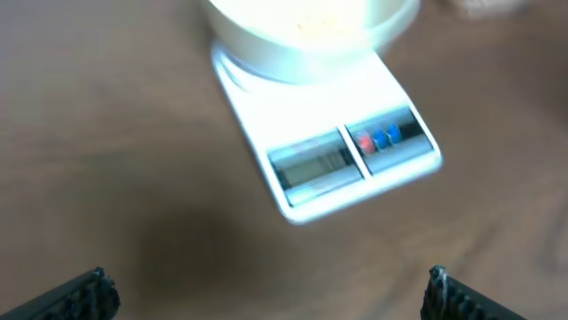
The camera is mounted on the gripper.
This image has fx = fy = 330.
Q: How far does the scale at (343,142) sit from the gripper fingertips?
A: ~19.6 cm.
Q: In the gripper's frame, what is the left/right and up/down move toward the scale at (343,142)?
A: 5.8 cm to the right, 2.2 cm down.
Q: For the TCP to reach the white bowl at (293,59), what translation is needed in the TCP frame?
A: 1.5 cm to the right, 4.6 cm up, 16.6 cm forward.
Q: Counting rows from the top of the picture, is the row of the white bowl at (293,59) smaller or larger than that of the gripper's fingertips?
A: Smaller.
